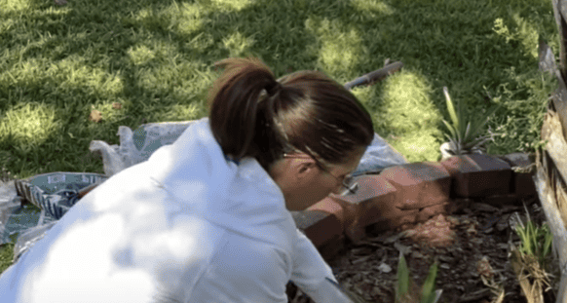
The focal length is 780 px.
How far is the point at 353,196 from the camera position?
2.88 m

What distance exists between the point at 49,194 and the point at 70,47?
1.63 meters

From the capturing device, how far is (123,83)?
14.5 feet

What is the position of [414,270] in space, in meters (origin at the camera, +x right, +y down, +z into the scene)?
(0.46, 0.42, 2.71)

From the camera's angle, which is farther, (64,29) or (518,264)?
(64,29)

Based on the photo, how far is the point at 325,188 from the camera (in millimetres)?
1909

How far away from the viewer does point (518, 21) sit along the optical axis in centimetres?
489

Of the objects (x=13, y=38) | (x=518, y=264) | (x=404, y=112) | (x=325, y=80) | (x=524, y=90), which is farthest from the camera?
(x=13, y=38)

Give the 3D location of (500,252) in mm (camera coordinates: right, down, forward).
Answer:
(780, 364, 2745)

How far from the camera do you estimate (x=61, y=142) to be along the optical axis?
153 inches

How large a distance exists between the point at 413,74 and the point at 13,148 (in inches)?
85.1

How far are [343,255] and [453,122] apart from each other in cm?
102

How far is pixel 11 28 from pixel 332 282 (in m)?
3.38

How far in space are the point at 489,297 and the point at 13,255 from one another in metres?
1.83

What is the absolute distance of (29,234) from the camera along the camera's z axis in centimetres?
311

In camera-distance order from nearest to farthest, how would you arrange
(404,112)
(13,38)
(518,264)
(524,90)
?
(518,264), (524,90), (404,112), (13,38)

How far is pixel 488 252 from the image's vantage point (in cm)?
275

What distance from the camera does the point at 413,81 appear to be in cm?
437

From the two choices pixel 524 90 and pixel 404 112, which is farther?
pixel 404 112

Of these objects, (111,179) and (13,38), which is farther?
(13,38)

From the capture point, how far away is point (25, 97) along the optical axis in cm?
426

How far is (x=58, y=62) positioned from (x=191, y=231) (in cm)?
312

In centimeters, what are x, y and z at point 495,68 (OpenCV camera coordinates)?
(122, -48, 443)
